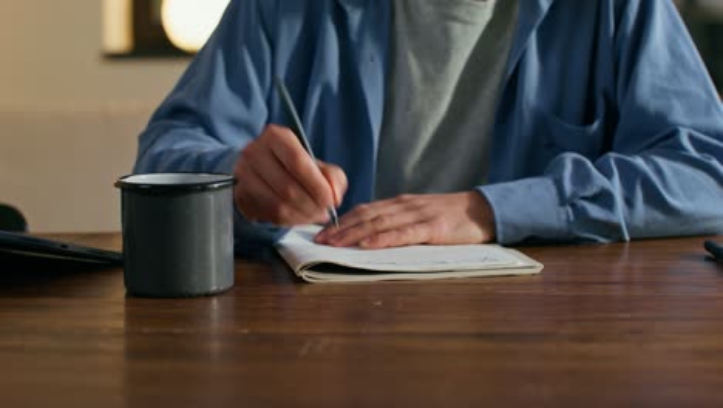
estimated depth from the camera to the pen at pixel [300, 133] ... 1.63 m
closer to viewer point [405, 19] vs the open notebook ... the open notebook
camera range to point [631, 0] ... 1.98 m
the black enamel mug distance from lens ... 1.46 m
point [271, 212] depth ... 1.67 m
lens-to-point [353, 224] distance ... 1.69 m
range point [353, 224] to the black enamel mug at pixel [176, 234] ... 0.26 m
